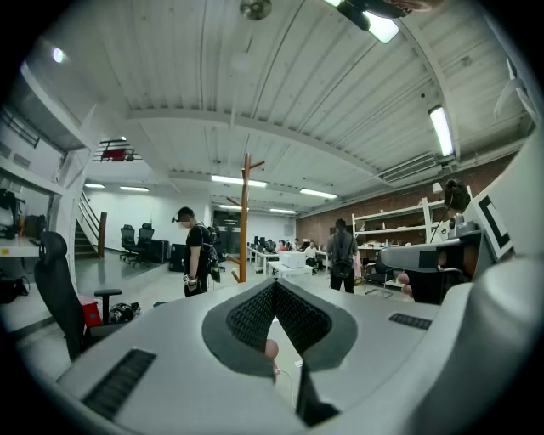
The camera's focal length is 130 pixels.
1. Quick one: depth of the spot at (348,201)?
445 centimetres
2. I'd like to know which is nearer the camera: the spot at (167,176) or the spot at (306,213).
the spot at (167,176)
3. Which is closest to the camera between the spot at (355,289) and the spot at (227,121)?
the spot at (227,121)
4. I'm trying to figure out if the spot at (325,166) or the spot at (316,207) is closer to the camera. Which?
the spot at (325,166)
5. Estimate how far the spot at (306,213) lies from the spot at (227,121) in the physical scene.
523 centimetres
